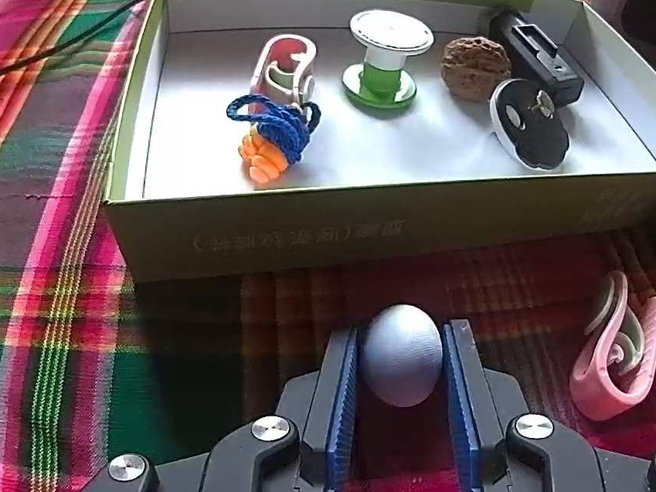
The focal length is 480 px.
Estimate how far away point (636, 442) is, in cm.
12.5
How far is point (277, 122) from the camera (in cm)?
15.0
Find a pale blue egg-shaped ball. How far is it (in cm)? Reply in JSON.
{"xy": [400, 354], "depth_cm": 10.8}
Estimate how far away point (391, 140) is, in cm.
18.8
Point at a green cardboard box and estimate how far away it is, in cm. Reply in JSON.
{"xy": [173, 169], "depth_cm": 15.4}
